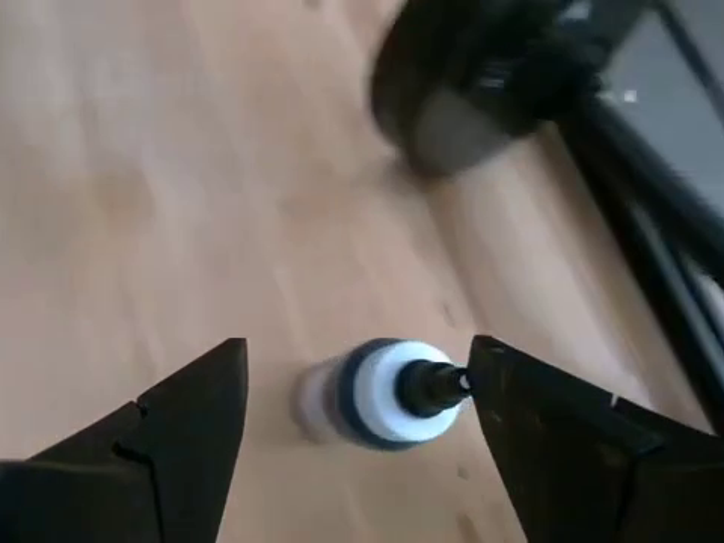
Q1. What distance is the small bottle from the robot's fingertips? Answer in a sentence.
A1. The gap between the jaw tips and the small bottle is about 0.028 m.

